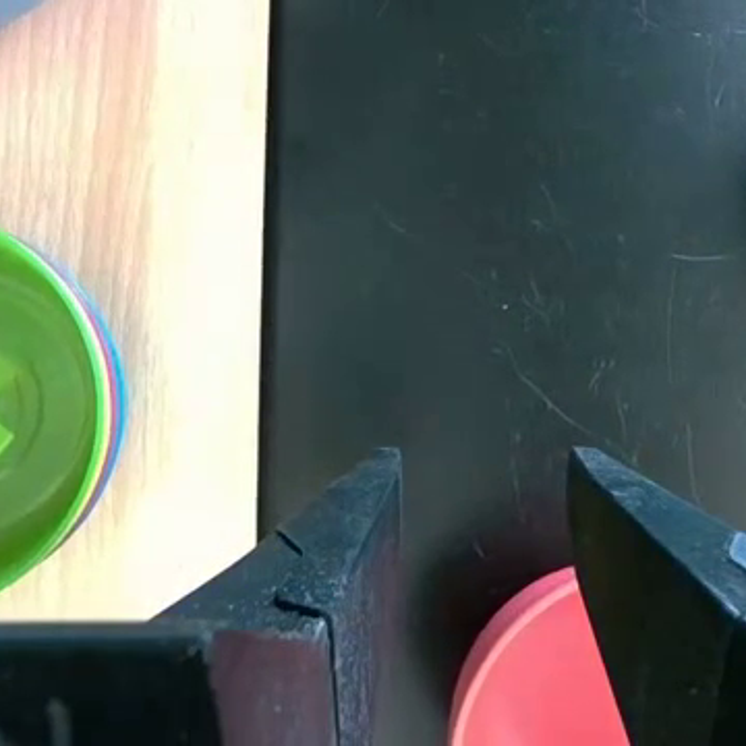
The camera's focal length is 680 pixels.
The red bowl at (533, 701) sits 0.306 m from the camera.
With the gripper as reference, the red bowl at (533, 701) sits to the right.
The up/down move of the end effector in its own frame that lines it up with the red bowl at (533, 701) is 0.191 m down.
